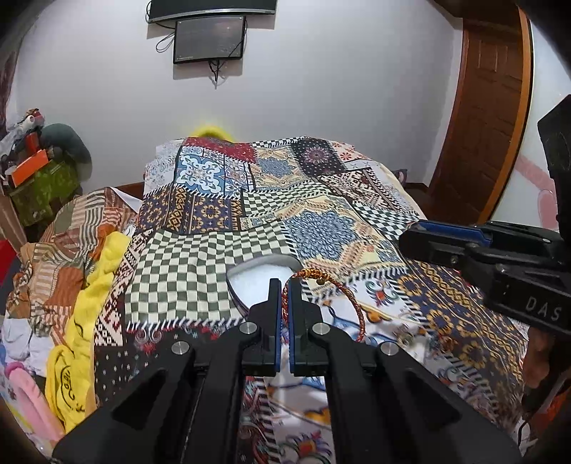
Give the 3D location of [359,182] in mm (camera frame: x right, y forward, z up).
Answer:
(231, 654, 150)

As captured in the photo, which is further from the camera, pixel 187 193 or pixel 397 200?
pixel 397 200

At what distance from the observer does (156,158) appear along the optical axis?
1.757 feet

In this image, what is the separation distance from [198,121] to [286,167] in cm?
84.0

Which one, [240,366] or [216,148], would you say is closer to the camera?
[240,366]

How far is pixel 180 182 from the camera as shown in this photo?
444 millimetres

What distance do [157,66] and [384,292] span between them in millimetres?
1473

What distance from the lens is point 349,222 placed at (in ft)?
1.250

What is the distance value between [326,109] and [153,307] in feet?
4.853

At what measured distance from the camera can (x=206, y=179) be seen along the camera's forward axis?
0.502m

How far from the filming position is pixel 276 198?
53.0 cm

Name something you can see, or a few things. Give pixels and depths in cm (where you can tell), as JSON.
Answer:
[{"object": "yellow cloth", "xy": [98, 292]}, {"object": "purple heart-shaped box", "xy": [257, 275], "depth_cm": 28.1}, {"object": "wooden door", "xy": [489, 107]}]

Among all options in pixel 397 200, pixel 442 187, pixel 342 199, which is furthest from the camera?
pixel 442 187

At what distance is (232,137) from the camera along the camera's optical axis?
128.7 cm

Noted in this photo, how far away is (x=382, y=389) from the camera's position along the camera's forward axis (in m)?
0.051

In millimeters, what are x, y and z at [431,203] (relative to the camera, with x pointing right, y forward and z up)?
(1444, 1823, 264)

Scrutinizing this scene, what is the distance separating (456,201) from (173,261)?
2.090m

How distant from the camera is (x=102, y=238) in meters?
0.573
